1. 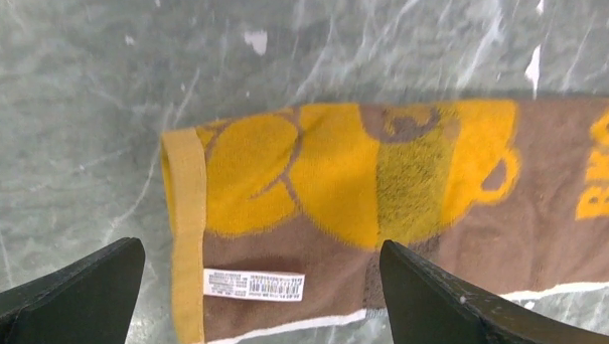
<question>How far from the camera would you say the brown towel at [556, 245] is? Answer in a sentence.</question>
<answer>The camera is 30.4 cm from the brown towel at [556, 245].</answer>
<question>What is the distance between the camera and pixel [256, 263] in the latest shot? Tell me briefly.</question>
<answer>Depth: 23.4 cm.</answer>
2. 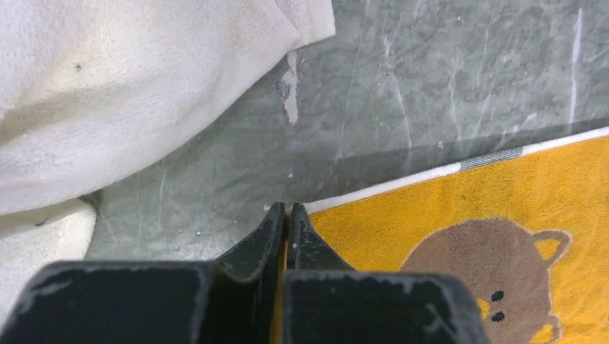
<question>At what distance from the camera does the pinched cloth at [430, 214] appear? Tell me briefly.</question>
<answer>About 19.9 cm.</answer>
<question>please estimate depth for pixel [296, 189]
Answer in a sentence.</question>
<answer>Its depth is about 17.8 cm.</answer>
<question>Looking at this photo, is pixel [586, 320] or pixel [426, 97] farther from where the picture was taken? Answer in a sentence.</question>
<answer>Pixel [586, 320] is deeper.</answer>
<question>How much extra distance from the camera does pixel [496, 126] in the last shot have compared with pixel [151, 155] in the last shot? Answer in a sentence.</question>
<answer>Pixel [496, 126] in the last shot is farther by 7.6 cm.</answer>
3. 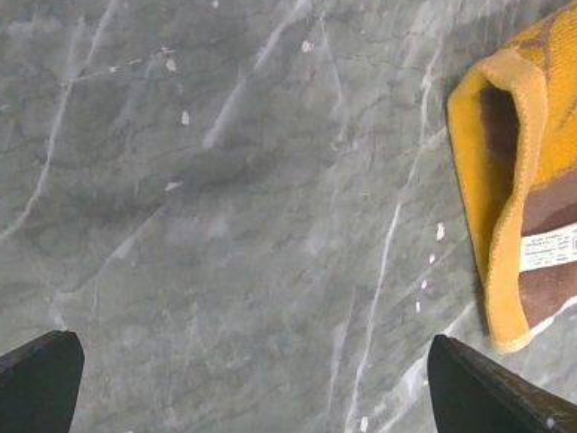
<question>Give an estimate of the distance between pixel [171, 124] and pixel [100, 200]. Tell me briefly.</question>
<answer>Somewhere around 3.1 cm.</answer>
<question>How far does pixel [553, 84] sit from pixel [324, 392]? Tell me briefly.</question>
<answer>14.0 cm</answer>
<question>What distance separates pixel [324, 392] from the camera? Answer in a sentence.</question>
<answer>Pixel [324, 392] sits about 24.1 cm away.</answer>
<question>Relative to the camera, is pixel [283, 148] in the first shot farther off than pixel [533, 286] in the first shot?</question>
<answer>no</answer>
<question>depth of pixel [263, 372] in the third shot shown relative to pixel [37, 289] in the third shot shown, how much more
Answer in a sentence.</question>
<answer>Pixel [263, 372] in the third shot shown is farther by 4.0 cm.</answer>
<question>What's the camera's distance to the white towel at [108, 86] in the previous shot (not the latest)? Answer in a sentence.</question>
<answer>I'd estimate 12.8 cm.</answer>
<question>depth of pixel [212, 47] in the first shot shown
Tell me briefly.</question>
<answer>22.2 cm from the camera.</answer>
